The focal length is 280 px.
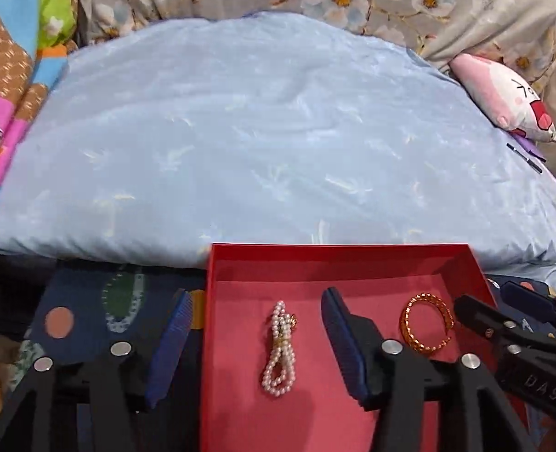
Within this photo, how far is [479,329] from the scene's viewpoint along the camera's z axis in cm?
12.7

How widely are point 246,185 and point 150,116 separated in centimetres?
16.9

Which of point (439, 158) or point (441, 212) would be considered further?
point (439, 158)

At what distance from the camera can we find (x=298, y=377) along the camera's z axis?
18.2 centimetres

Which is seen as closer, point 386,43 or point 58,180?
point 58,180

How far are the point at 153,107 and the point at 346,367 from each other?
0.361 meters

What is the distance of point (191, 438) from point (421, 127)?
1.722ft

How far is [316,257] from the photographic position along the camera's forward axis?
0.213 metres

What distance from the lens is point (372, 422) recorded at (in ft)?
0.534

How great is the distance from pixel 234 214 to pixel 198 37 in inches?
23.76

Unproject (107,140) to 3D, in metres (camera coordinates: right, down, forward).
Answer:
(-0.188, -0.095, 0.263)

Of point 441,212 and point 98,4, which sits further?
point 98,4

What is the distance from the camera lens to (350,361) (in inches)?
3.23

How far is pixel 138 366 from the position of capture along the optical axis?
2.70 inches

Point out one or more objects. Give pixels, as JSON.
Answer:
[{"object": "pearl bracelet", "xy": [279, 350]}]

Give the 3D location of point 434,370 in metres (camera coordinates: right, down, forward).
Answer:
(0.049, 0.044, 0.069)

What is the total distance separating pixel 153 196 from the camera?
0.225 m

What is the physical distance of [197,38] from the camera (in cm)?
57.4
